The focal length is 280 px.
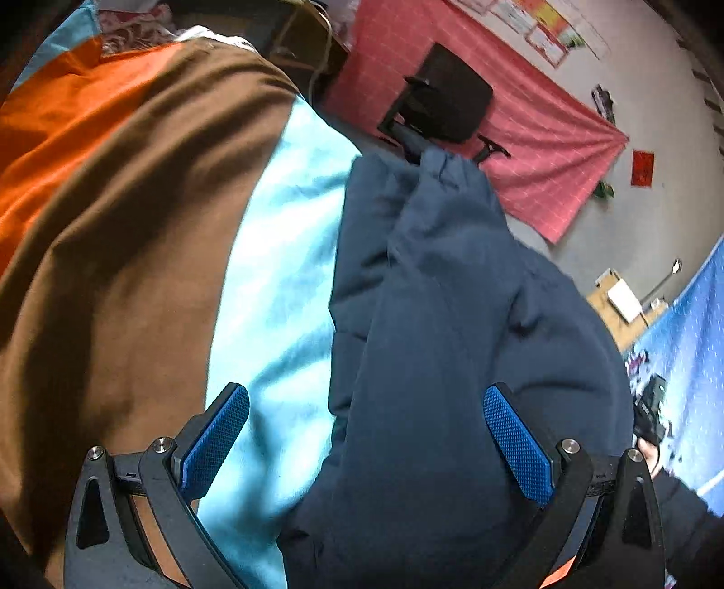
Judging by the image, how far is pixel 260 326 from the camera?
125 mm

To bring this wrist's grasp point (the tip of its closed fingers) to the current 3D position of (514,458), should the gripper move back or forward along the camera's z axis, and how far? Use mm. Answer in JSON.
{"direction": "back", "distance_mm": 55}

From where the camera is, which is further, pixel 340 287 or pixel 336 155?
pixel 336 155

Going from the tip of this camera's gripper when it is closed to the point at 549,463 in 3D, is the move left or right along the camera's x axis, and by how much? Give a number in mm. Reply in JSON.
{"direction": "right", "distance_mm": 54}

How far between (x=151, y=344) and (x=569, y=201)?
213.9cm

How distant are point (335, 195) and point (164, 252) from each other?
10.6 cm

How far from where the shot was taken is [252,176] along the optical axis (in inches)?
5.60

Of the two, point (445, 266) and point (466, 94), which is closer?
point (445, 266)

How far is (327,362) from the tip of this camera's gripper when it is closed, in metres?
0.018

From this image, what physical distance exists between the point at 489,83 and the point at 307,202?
1.536 metres

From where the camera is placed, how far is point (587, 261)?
171.3 centimetres

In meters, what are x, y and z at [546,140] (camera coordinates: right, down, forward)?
(1.093, -0.969, 1.160)

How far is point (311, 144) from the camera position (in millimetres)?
172

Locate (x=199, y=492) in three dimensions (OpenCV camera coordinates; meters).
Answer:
(-0.050, 0.058, 0.060)

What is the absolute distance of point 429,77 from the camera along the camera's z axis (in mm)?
902

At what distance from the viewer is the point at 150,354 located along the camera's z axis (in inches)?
3.91

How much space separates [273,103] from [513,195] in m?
1.735

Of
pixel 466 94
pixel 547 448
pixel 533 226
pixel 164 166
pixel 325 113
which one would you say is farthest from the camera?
pixel 533 226

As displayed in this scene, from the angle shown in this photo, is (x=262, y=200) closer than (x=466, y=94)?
Yes

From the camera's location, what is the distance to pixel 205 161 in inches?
4.96

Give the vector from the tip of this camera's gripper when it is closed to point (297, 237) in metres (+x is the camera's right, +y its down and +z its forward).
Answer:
(-0.034, -0.071, 0.014)

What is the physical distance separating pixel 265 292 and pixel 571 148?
1.952m

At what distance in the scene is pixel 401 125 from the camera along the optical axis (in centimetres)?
93.5

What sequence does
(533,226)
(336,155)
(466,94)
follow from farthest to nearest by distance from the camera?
1. (533,226)
2. (466,94)
3. (336,155)

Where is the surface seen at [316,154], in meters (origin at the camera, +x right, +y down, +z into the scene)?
(-0.031, -0.103, 0.170)

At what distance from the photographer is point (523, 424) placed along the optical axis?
3.02 inches

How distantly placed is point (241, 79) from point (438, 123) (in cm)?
124.7
